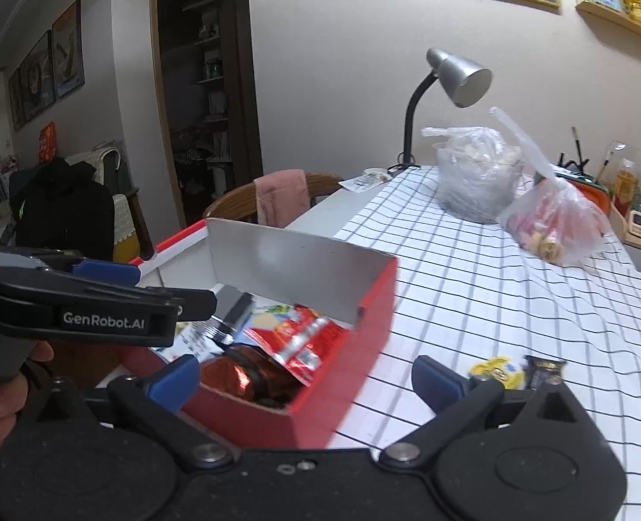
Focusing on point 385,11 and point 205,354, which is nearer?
point 205,354

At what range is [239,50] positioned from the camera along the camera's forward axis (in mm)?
2249

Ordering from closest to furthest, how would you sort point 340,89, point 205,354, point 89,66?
1. point 205,354
2. point 340,89
3. point 89,66

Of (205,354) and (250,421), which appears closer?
(250,421)

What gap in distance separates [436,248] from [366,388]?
0.338m

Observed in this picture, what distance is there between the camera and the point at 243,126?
2553mm

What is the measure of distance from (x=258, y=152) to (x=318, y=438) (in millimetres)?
2825

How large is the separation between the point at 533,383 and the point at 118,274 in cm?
39.7

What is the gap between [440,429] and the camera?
0.062 metres

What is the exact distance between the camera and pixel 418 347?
36.0cm

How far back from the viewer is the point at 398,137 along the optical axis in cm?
104.4

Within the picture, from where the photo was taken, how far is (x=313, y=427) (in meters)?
0.209

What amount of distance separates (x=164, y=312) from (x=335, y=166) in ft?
3.701

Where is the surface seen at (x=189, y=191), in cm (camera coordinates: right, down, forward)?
(-140.0, -75.9, 329.3)

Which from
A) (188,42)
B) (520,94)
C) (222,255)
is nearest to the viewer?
(222,255)

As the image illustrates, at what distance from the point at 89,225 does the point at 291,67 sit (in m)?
1.214

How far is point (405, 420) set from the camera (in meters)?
0.276

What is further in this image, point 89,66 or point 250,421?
point 89,66

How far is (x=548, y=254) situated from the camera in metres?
0.511

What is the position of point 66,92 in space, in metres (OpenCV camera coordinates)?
(-1.844, -1.289, 1.625)

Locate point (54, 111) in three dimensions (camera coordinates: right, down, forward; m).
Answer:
(-2.113, -1.259, 1.780)

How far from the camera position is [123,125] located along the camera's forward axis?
1565 millimetres

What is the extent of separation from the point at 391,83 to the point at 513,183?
1.889 feet
